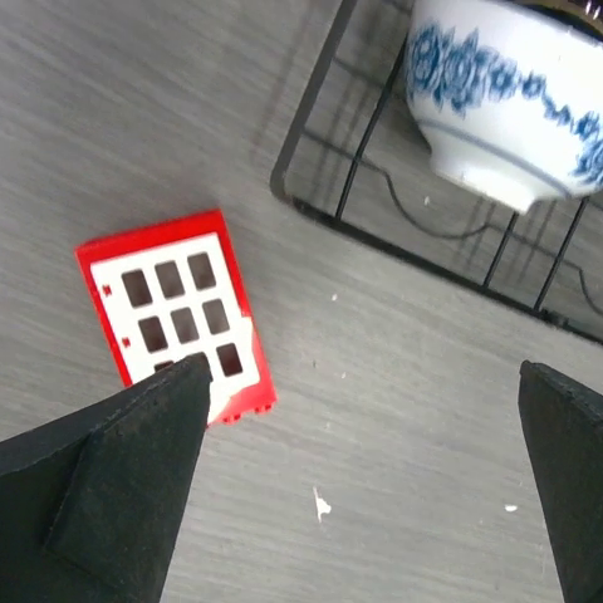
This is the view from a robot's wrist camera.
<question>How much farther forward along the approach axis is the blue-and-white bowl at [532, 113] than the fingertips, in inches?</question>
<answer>around 3.5 inches</answer>
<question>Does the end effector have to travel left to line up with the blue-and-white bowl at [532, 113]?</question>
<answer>nope</answer>
